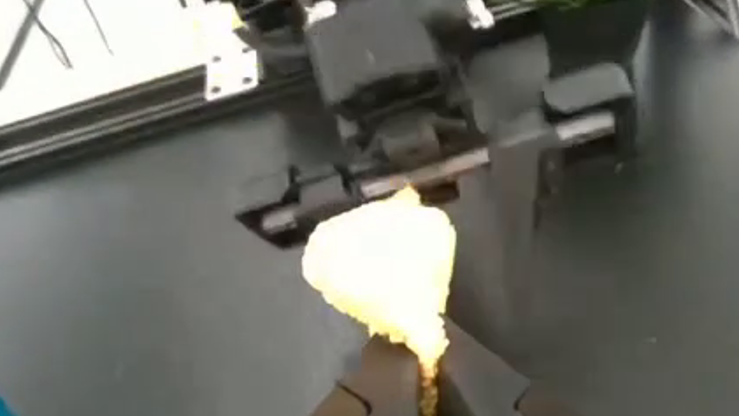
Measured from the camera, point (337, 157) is 45.2 cm away.
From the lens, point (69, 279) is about 42.8 cm away.
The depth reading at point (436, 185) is 25.6 cm.
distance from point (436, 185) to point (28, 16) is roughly 350.2 cm
